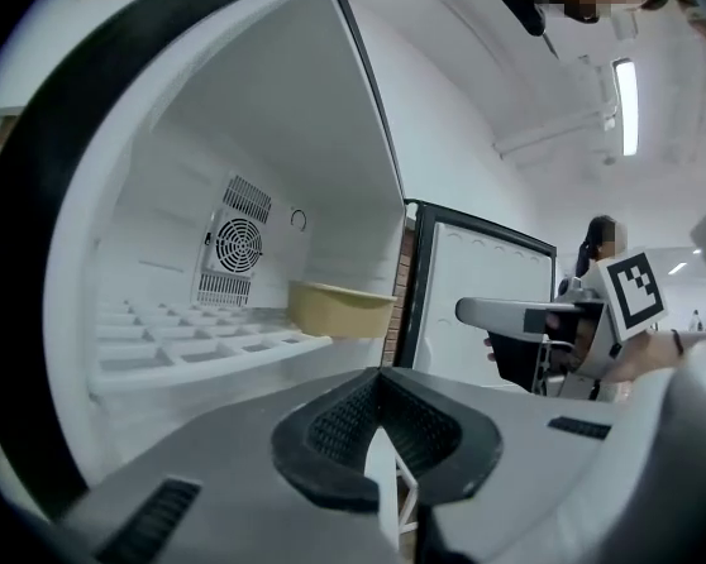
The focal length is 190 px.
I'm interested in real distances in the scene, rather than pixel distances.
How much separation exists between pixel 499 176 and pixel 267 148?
2.191 meters

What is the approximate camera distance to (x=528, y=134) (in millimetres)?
1110

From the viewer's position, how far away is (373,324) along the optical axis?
0.200 metres

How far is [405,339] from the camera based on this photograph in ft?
1.101

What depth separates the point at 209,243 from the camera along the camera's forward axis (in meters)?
0.227

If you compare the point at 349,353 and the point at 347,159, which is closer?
the point at 347,159

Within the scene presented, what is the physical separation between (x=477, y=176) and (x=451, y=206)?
56.7 centimetres

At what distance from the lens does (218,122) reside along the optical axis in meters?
0.175

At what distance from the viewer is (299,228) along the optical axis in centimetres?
39.3

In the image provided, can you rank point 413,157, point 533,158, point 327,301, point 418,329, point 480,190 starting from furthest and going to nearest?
point 533,158
point 480,190
point 413,157
point 418,329
point 327,301

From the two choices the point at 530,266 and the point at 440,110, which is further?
the point at 440,110

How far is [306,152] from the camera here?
0.766 feet

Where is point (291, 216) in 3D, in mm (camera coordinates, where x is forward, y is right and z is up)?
(366, -125, 130)

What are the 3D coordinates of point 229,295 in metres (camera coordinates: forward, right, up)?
(0.275, -0.192, -0.023)

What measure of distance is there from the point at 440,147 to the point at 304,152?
49.03 inches

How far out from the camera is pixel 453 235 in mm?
354

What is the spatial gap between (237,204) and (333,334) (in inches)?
9.43

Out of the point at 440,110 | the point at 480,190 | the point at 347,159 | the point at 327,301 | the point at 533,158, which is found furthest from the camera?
the point at 533,158

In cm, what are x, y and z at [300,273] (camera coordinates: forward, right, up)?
(41.5, -11.5, 1.7)

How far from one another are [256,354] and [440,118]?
167.1cm

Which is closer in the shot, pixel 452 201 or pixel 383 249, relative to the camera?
pixel 383 249

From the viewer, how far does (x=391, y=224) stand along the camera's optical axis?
14.46 inches

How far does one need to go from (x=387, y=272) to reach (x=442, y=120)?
144.3 cm
